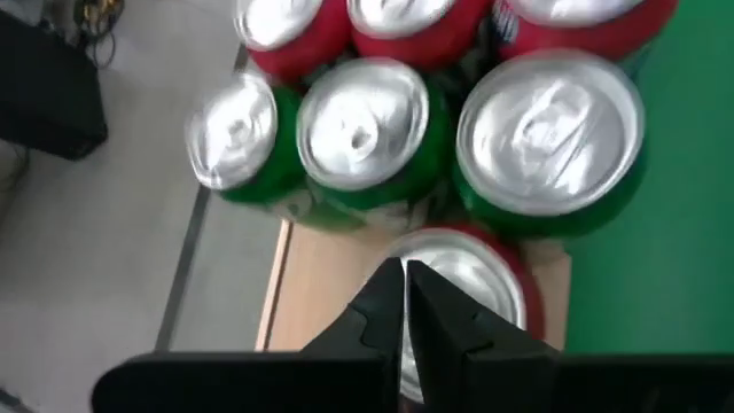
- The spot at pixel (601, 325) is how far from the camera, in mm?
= 232
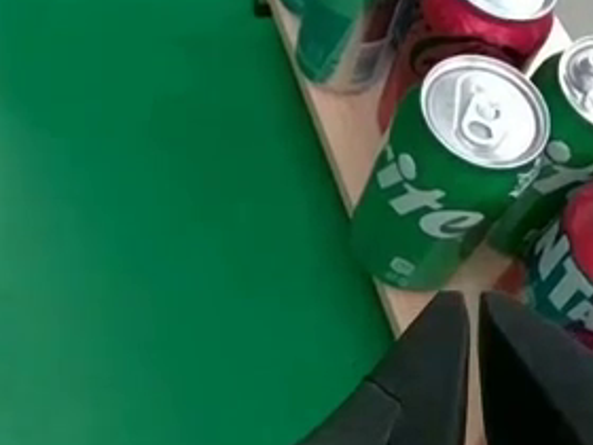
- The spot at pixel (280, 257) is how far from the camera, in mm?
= 409
